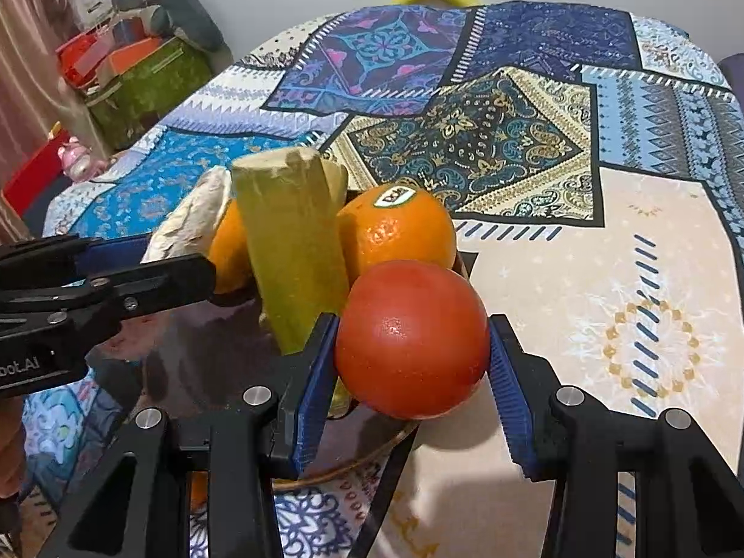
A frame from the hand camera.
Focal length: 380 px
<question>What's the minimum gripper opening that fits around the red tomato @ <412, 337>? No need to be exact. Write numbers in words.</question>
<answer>four centimetres</answer>
